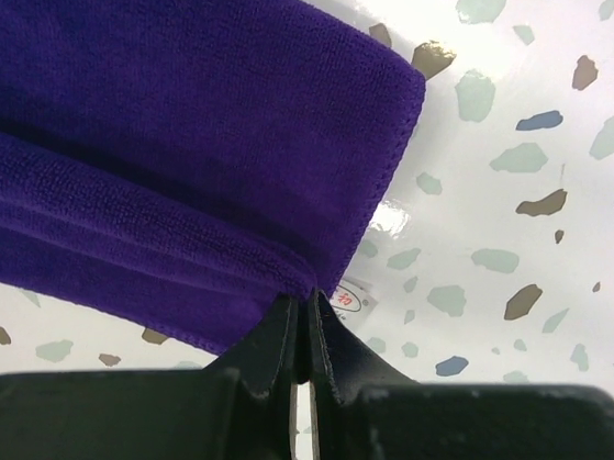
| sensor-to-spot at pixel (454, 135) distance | 15.9 centimeters. |
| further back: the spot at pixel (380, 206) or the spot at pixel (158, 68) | The spot at pixel (380, 206). |
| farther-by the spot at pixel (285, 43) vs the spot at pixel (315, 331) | 3.4 centimeters. |
